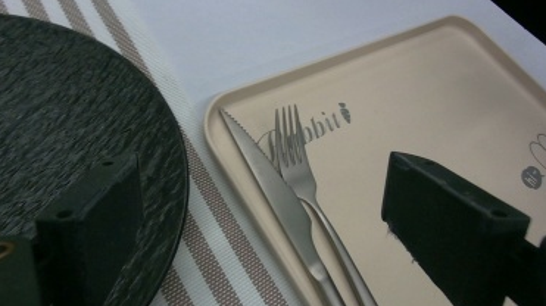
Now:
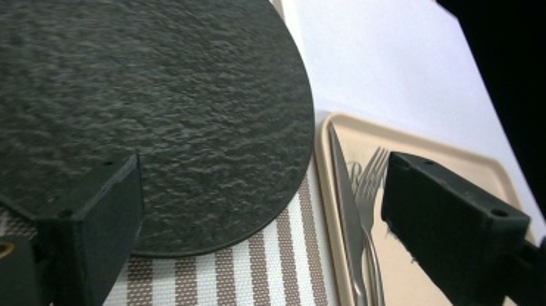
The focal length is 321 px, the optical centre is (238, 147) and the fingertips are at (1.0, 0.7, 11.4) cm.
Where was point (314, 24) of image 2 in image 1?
[161, 6]
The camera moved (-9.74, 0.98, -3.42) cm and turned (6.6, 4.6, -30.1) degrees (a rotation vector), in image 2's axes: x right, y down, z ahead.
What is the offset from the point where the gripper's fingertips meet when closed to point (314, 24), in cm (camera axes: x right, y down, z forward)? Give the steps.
Match in image 1: (161, 6)
Lens distortion: small
Corrected for the turn = (161, 6) rotated by (-6.6, -4.6, 30.1) degrees = (209, 20)
Shift in x = 209 - 314 = -105 px
Pixels from centre = 209 - 238 = -29 px
Depth = (focal length * move right - pixels from centre * move ahead) / shift = (321 * (-9.74) - (-29) * (-3.42)) / (-105) = (-3126.54 - 99.18) / (-105) = -3225.72 / (-105) = 30.7 cm
Right of the camera = (x - centre x) * depth / focal length = (314 - 238) * 30.7 / 321 = 7.3 cm
Down from the camera = (y - centre y) * depth / focal length = (24 - 147) * 30.7 / 321 = -11.8 cm
Offset = (right, down, depth) - fingertips = (7.3, -11.8, 30.7) - (1.0, 0.7, 11.4) = (6.3, -12.5, 19.3) cm
Would closing now pinch that exact spot? no
